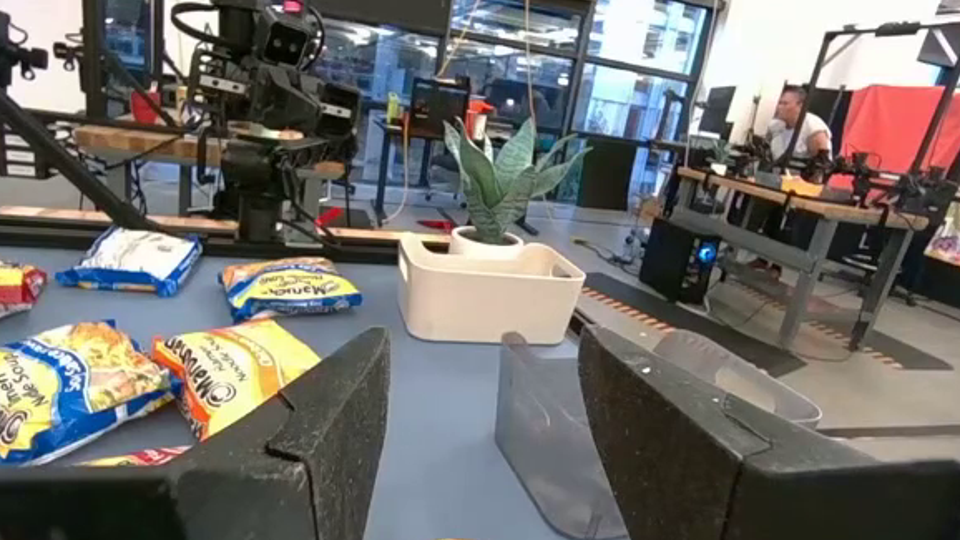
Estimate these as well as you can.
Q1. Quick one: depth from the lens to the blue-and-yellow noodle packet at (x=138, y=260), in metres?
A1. 0.579 m.

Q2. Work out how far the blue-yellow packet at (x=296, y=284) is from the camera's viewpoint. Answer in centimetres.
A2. 56.4 cm.

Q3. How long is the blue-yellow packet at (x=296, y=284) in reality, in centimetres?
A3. 12.6 cm.

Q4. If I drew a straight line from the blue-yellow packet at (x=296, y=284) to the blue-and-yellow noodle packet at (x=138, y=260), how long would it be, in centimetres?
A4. 17.7 cm.

